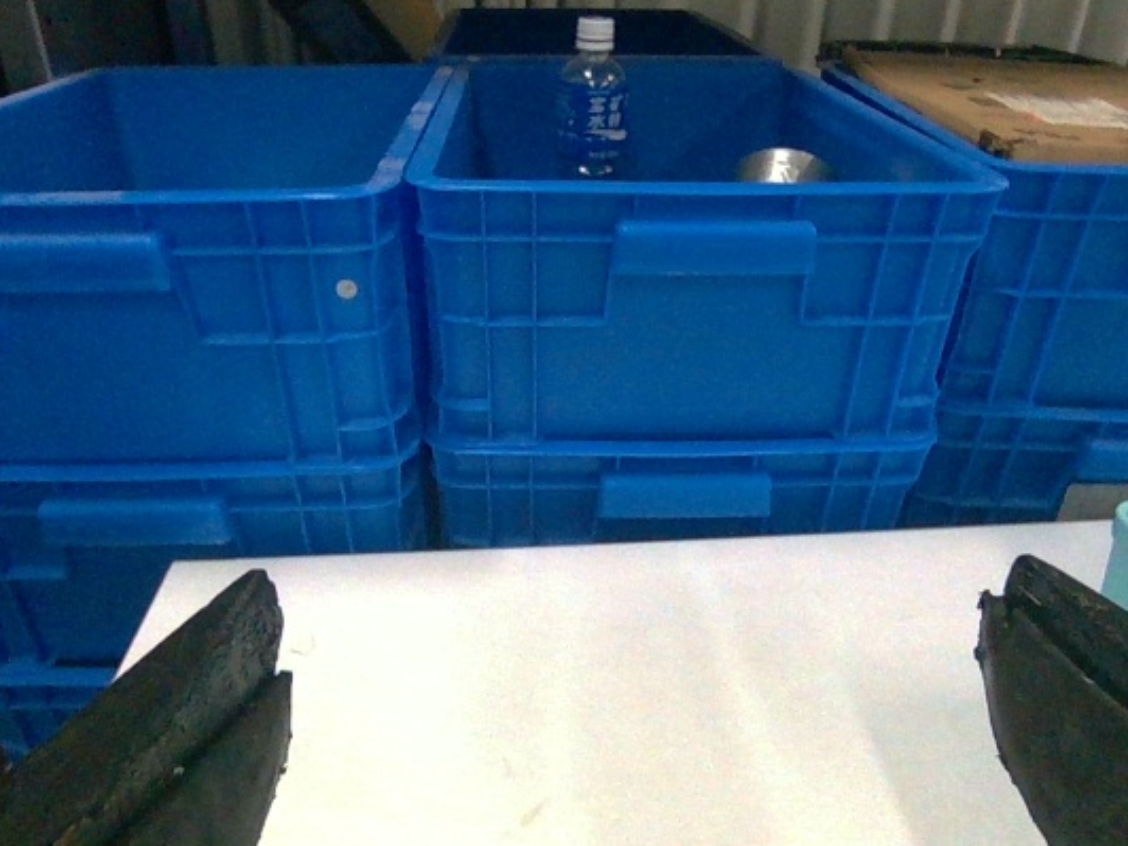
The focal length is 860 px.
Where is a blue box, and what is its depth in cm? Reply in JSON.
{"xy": [681, 304], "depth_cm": 46.7}
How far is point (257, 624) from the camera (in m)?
0.093
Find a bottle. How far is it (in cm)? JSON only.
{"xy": [592, 87], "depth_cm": 71.0}
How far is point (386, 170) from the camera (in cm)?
43.6
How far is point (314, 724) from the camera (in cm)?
40.0
